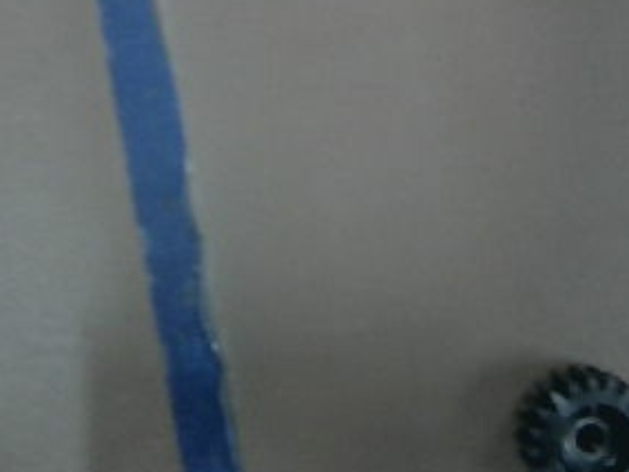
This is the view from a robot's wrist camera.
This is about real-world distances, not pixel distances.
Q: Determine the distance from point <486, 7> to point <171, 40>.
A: 5 cm
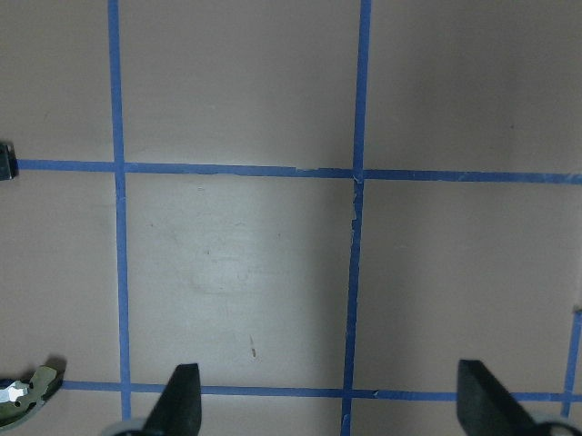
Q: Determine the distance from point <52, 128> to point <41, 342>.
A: 23 cm
